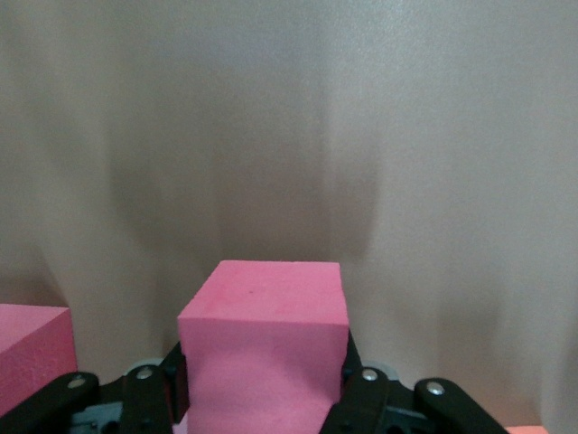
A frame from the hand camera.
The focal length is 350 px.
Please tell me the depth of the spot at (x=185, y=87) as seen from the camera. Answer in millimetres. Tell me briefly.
It's about 185 millimeters away.
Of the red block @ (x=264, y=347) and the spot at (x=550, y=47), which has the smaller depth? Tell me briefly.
The red block @ (x=264, y=347) is closer.
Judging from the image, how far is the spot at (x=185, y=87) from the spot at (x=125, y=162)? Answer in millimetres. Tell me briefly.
It's about 54 millimeters.
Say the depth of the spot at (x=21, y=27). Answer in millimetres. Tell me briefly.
The camera is 185 millimeters from the spot at (x=21, y=27).
